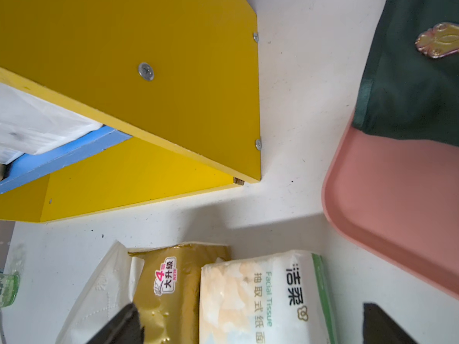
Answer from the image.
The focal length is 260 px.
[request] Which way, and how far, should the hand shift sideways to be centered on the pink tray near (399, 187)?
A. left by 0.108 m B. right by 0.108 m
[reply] B.
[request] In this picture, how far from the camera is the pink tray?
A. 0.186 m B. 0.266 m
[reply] A.
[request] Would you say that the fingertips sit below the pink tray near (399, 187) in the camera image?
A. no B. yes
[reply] B.
